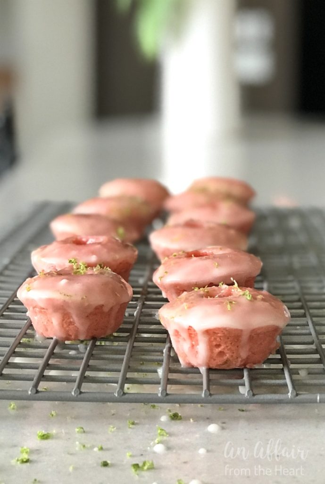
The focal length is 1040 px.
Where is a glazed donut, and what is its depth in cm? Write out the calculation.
Pixel: (224, 326)
Edges: (166, 328), (288, 321)
Size in the image = sqrt((288 - 166)**2 + (328 - 321)**2) = 122 px
Real size ~ 7.1 cm
Depth = focal length * real size / size in the image = 1040 * 7.1 / 122 = 60.5 cm
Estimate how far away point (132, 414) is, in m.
0.577
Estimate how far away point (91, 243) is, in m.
0.733
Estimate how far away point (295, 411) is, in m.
0.578
